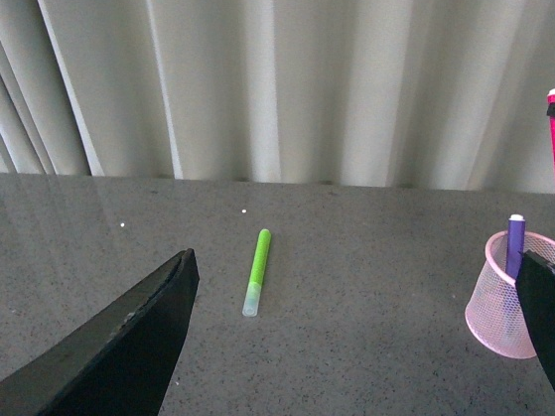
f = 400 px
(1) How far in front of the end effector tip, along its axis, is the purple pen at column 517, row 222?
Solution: About 0.247 meters
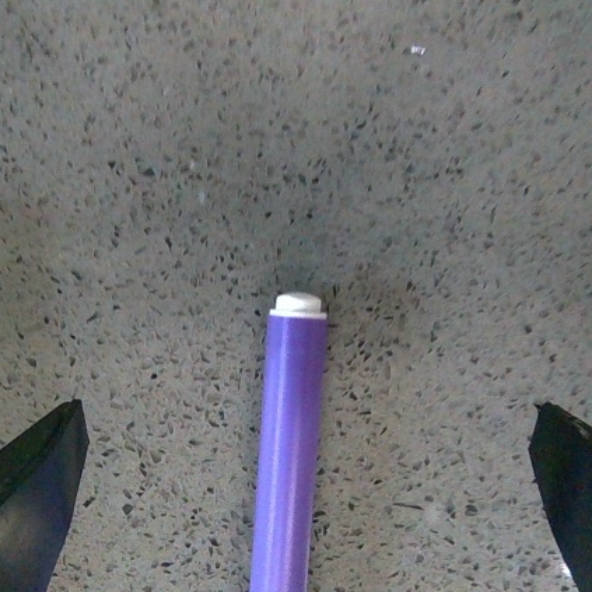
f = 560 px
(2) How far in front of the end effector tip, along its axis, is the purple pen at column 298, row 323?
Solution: About 0.042 meters
